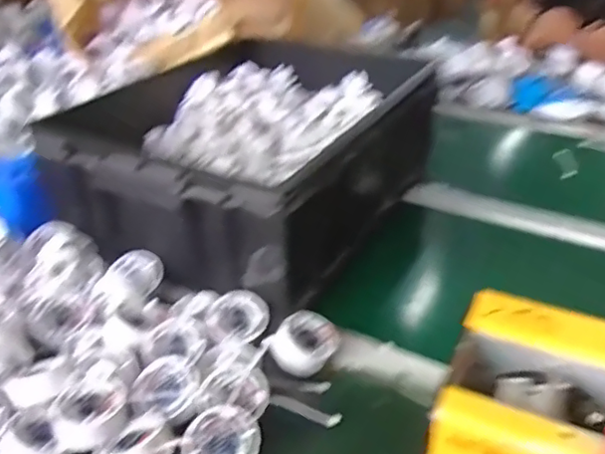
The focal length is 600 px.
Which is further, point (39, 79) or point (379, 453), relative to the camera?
point (39, 79)

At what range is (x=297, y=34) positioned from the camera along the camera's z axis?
1084mm

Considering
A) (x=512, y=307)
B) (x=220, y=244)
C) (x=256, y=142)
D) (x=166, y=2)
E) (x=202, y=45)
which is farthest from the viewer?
(x=166, y=2)

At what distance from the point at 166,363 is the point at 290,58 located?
587 mm

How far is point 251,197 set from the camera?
56.2 centimetres

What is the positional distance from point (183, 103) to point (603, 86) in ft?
2.715

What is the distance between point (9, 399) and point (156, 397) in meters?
0.132

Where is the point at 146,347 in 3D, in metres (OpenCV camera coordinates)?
(-0.149, 0.115, 0.576)

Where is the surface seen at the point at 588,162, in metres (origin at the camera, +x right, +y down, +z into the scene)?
(0.556, -0.125, 1.154)

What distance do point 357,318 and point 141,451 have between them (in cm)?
35.5

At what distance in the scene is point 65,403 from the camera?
0.496 meters

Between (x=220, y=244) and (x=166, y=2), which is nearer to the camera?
(x=220, y=244)

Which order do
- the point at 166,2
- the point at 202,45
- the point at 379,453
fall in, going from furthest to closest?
1. the point at 166,2
2. the point at 202,45
3. the point at 379,453

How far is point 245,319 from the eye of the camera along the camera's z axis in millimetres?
598

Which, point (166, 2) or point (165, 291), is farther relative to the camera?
point (166, 2)

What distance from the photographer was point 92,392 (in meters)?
0.508

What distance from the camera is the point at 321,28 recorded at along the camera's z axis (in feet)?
4.233

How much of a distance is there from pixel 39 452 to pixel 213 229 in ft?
0.792

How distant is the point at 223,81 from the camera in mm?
889

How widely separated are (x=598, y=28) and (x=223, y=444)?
4.473 ft

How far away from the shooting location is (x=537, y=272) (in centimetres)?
80.7

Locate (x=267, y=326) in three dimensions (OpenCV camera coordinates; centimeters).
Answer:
(-3.5, 9.9, 60.2)

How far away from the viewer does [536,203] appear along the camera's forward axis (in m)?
1.201
